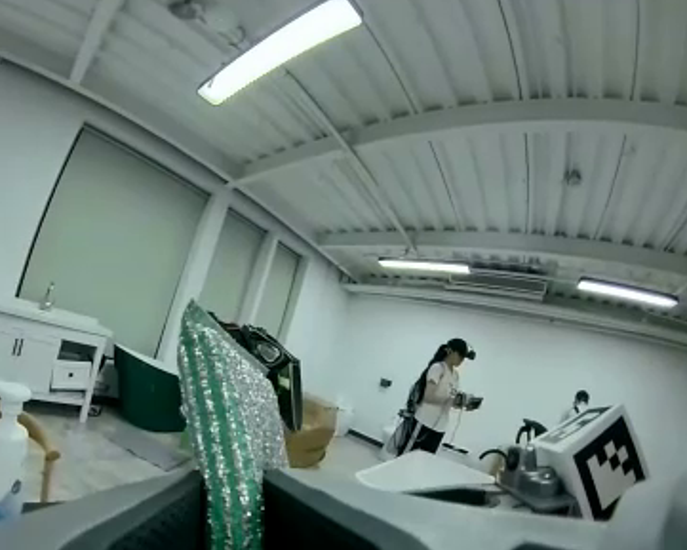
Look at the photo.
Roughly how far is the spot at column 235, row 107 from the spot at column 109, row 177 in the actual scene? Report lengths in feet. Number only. 4.5
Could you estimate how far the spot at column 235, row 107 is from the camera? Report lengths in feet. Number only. 7.6
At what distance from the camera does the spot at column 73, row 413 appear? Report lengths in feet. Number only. 4.7
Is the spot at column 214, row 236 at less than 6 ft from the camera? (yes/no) No
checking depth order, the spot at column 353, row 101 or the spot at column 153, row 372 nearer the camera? spot at column 153, row 372
